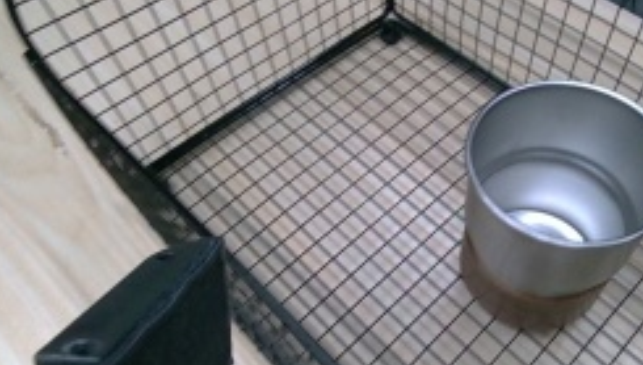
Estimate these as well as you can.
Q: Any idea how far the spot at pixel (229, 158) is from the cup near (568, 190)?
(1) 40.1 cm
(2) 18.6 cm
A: (2)
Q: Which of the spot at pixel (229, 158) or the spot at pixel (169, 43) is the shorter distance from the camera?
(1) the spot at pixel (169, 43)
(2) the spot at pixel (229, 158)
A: (2)
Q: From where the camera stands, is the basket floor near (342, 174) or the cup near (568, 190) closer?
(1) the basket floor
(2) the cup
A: (2)
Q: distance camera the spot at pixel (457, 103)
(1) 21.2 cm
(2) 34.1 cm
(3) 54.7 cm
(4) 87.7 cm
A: (2)
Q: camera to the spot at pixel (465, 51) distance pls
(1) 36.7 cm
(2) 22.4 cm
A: (1)
